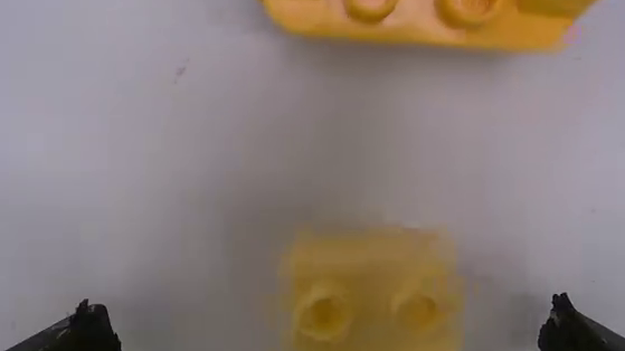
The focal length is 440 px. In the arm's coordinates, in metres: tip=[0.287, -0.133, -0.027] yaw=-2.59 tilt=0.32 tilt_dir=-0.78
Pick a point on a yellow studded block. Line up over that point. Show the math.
Yellow studded block: pixel (376, 330)
Where the gripper would land: (324, 331)
Offset right in the picture: about 0.011 m
Offset up in the picture: about 0.006 m
Picture right, in the arm's axes = (cos(yaw), sin(yaw)) = (cos(-2.59), sin(-2.59)) = (-0.852, -0.524)
Picture up, in the arm's axes = (-sin(yaw), cos(yaw)) = (0.524, -0.852)
Move = offset right * picture right + offset up * picture up = 0.011 * (-0.852, -0.524) + 0.006 * (0.524, -0.852) = (-0.006, -0.011) m
New position = tip + move = (0.287, -0.133) + (-0.006, -0.011) = (0.281, -0.144) m
Length of the move = sqrt((-0.006)^2 + (-0.011)^2) = 0.013 m
Lined up already (within 0.02 m)? 0.013 < 0.02, so yes
